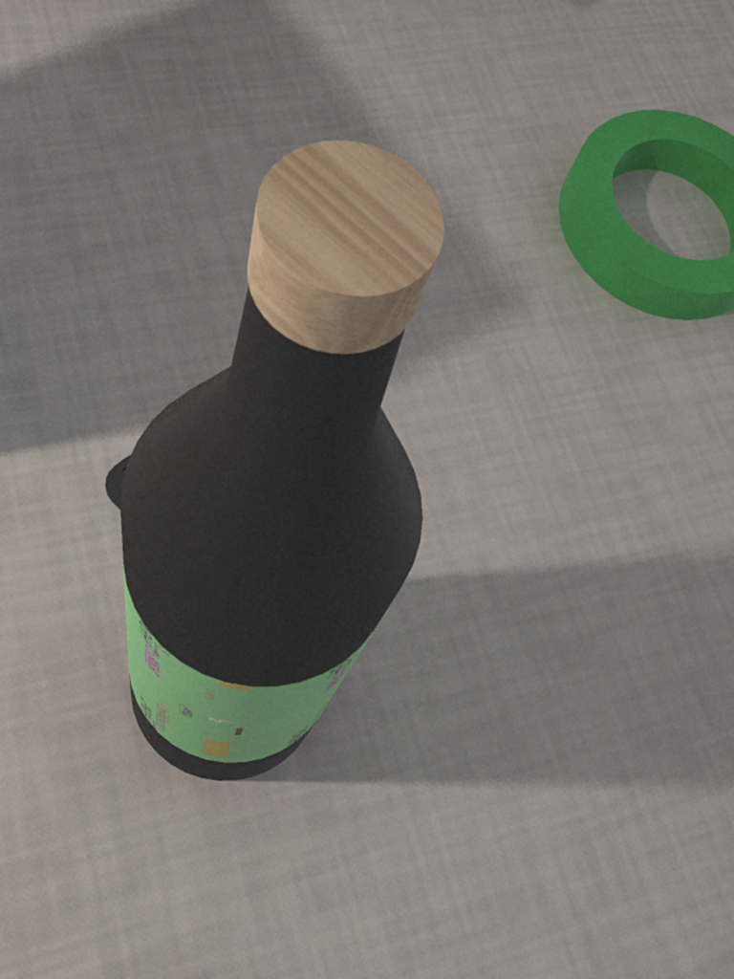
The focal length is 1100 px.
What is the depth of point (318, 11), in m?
0.60
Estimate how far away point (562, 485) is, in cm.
50.9
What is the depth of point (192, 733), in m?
0.36
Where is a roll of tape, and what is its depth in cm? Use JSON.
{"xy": [617, 244], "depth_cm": 54.2}
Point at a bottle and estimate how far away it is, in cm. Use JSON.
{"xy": [281, 474], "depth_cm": 22.4}
